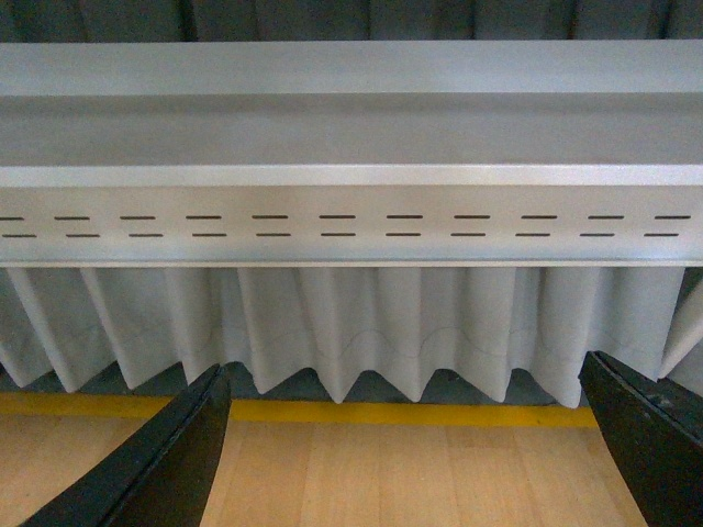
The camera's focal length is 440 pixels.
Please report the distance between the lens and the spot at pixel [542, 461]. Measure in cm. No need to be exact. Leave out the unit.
72
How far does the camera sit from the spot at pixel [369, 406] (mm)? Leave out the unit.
809
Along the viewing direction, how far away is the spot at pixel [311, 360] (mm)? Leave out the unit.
840
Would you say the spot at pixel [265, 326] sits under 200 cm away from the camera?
Yes
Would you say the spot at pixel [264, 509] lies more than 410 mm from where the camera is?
Yes
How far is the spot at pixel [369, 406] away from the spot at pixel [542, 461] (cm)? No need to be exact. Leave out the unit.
30
